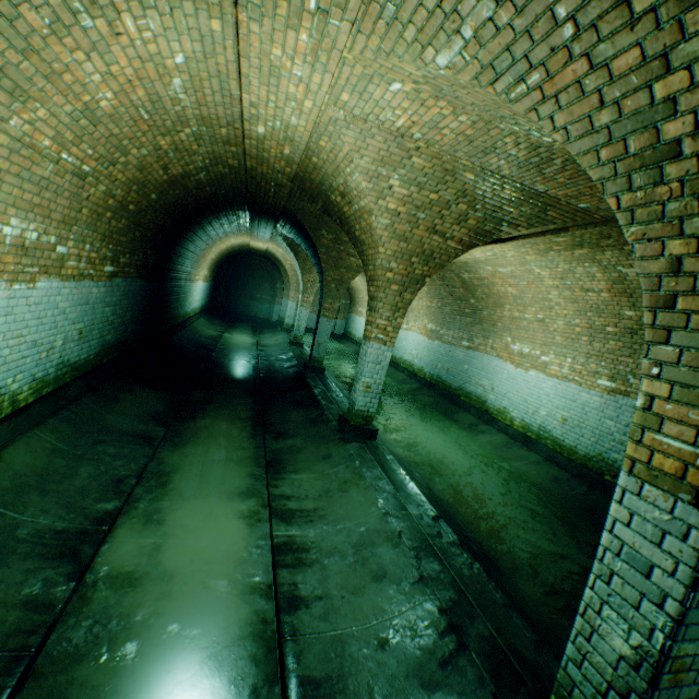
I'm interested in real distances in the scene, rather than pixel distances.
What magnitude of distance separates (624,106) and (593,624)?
9.30 feet

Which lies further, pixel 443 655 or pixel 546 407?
pixel 546 407

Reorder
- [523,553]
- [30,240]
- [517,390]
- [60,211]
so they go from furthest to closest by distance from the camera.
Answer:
1. [517,390]
2. [523,553]
3. [60,211]
4. [30,240]

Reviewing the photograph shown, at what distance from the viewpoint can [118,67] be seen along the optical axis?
3.10 metres

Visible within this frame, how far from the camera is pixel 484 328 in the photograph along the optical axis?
434 inches

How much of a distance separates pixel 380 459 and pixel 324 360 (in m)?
10.5

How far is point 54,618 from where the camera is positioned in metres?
2.57

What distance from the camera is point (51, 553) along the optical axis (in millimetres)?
3066

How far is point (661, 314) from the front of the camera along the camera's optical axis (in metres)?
1.89

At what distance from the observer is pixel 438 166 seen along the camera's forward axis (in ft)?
14.5

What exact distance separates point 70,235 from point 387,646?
18.7 feet

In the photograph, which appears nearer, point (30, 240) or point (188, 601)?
point (188, 601)

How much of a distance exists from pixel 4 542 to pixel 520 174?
21.0 feet

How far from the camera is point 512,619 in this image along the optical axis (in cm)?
310

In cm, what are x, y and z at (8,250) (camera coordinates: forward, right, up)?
(346, -338, 98)

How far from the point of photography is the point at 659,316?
1.90 metres

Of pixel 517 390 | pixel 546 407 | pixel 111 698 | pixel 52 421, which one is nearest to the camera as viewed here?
pixel 111 698

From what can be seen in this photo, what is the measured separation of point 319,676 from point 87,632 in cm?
178

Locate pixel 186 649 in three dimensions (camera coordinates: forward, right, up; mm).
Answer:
(2686, -1255, -2304)

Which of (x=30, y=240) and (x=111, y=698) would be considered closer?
(x=111, y=698)

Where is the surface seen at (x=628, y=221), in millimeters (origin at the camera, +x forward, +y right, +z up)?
(1976, 1577, 725)

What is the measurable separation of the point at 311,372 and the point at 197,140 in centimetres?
733

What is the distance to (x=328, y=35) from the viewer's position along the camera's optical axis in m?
2.60
